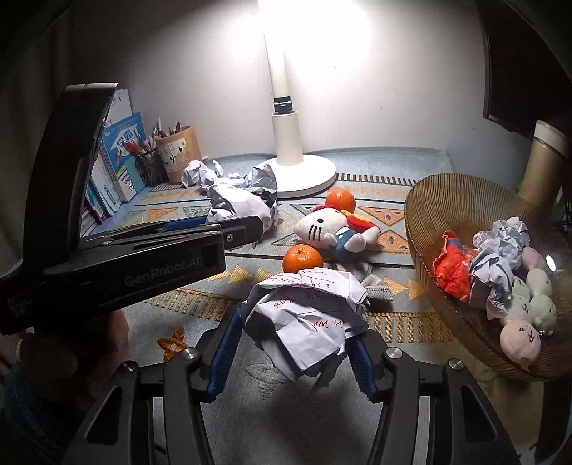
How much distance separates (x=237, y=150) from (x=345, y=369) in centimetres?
48.6

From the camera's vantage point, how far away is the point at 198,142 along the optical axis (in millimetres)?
464

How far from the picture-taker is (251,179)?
0.279 m

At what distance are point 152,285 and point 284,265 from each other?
0.144 meters

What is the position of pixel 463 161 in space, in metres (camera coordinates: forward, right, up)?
(0.344, 0.388, 0.204)

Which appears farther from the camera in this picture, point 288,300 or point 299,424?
point 299,424

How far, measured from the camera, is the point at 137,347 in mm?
178

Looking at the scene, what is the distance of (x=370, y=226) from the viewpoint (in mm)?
216

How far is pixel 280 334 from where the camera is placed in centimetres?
8.8

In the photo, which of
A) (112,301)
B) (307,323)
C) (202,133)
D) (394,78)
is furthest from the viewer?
(202,133)

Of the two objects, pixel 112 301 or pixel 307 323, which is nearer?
pixel 112 301

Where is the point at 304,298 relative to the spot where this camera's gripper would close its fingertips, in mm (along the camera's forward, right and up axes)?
(-30, 6, 16)

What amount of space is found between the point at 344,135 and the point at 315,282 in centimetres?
40.1

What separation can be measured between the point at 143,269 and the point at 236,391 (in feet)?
0.432

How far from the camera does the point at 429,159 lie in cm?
35.8

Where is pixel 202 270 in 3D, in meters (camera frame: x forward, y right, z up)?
(0.087, -0.036, -0.007)

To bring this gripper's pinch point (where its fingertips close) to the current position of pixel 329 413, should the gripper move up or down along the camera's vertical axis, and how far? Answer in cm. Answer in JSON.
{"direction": "down", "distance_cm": 8.1}

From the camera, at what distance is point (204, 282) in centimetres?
23.4

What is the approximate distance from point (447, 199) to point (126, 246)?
31.7cm

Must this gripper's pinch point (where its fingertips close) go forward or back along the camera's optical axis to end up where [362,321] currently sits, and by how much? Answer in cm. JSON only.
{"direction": "back", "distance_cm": 3.7}

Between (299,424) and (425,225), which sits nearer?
(299,424)

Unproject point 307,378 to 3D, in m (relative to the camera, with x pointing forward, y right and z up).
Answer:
(0.151, 0.015, -0.097)

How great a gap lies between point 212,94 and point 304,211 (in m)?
0.355

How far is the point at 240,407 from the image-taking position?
0.138 metres

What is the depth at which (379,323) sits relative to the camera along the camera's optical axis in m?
0.176

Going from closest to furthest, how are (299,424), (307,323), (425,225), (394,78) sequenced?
(307,323) < (299,424) < (425,225) < (394,78)

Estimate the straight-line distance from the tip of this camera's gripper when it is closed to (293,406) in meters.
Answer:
0.078
